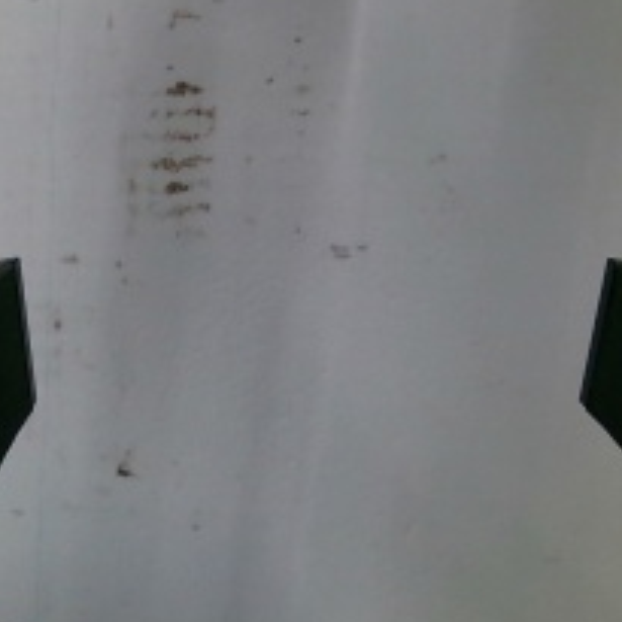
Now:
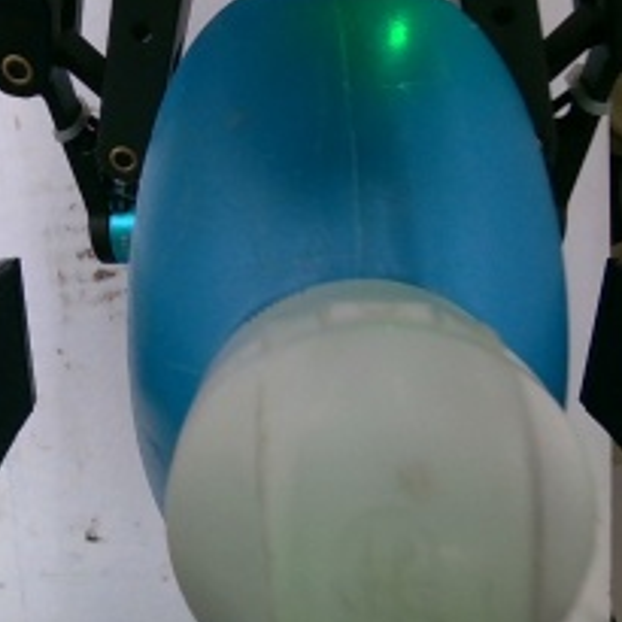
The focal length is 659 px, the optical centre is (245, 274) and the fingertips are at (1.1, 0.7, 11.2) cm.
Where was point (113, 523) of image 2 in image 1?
[149, 458]
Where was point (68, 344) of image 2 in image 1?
[128, 257]
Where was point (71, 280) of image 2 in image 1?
[141, 190]
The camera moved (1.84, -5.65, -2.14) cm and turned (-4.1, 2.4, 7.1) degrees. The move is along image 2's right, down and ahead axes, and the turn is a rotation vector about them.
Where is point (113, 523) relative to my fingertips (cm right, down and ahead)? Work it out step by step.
In image 1: (149, 458)
Lens distortion: small
With the camera's turn undone = (149, 458) rotated by (4.1, -2.4, -7.1) degrees = (143, 421)
Disparity in y = 421 - 523 = -102 px
Pixels from centre = 421 - 274 = 147 px
Depth = (focal length * move down - pixels from centre * move ahead) / disparity = (659 * (-5.65) - 147 * (-2.14)) / (-102) = (-3723.35 - (-314.58)) / (-102) = -3408.77 / (-102) = 33.4 cm
Right of the camera = (x - centre x) * depth / focal length = (113 - 245) * 33.4 / 659 = -6.7 cm
Down from the camera = (y - centre y) * depth / focal length = (523 - 274) * 33.4 / 659 = 12.6 cm
From the fingertips = (right, down, depth) - fingertips = (-6.7, 12.6, 33.4) - (1.1, 0.7, 11.2) = (-7.8, 11.9, 22.2) cm
Would closing now pinch that exact spot? no
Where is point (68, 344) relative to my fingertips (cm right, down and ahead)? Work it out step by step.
In image 1: (128, 257)
Lens distortion: small
With the camera's turn undone = (128, 257) rotated by (4.1, -2.4, -7.1) degrees = (95, 226)
Disparity in y = 226 - 344 = -118 px
Pixels from centre = 226 - 274 = -48 px
Depth = (focal length * move down - pixels from centre * move ahead) / disparity = (659 * (-5.65) - (-48) * (-2.14)) / (-118) = (-3723.35 - 102.72) / (-118) = -3826.07 / (-118) = 32.4 cm
Right of the camera = (x - centre x) * depth / focal length = (68 - 245) * 32.4 / 659 = -8.7 cm
Down from the camera = (y - centre y) * depth / focal length = (344 - 274) * 32.4 / 659 = 3.4 cm
From the fingertips = (right, down, depth) - fingertips = (-8.7, 3.4, 32.4) - (1.1, 0.7, 11.2) = (-9.8, 2.7, 21.2) cm
Would closing now pinch that exact spot? no
